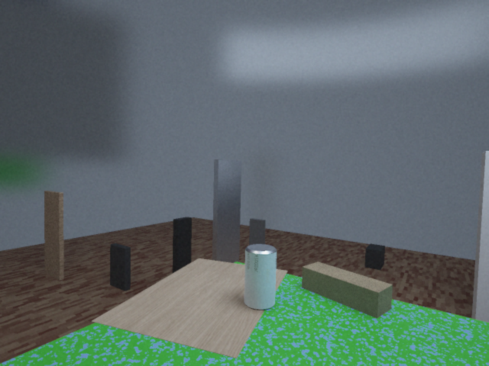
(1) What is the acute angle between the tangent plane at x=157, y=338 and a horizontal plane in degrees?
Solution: about 3°
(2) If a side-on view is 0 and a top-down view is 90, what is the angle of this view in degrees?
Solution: about 3°
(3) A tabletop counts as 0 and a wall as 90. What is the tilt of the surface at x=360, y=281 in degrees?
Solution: about 1°
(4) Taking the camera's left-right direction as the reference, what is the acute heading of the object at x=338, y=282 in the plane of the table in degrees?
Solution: about 50°
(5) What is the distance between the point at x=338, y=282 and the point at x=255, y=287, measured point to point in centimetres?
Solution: about 19 centimeters
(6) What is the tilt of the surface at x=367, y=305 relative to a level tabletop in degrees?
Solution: about 90°
